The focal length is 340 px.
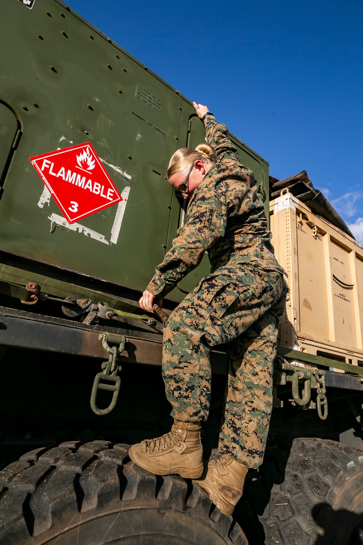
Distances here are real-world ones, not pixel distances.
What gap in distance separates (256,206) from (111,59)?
4.32 ft

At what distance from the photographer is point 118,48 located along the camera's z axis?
2.20 meters

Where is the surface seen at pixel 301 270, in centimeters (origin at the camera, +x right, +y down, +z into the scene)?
(114, -2, 326)

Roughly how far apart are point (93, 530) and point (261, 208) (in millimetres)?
1615

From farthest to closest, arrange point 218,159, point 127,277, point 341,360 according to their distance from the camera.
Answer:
point 341,360 > point 218,159 > point 127,277

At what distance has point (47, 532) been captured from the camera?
0.96m

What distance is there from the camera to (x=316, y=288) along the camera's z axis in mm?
3432

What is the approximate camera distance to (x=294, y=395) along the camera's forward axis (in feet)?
6.27

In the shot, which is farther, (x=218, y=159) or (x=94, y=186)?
(x=218, y=159)

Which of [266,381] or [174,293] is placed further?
[174,293]

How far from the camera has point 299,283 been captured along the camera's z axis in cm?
317

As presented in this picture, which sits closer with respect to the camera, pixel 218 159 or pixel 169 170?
pixel 169 170

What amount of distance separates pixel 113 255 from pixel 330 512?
176 centimetres

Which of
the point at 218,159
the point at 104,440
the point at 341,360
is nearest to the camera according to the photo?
the point at 104,440

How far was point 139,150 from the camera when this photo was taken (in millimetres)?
2170

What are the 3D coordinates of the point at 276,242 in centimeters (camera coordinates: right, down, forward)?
(93, -29, 333)

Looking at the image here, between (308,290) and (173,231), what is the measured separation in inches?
65.8

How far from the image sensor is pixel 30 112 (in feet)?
5.53

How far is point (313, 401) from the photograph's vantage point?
2.34 metres

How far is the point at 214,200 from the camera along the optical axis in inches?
64.7

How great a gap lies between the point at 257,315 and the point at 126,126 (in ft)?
4.63

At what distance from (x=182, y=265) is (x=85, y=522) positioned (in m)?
0.97

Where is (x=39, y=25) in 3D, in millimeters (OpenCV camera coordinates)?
(-749, -1306, 1810)
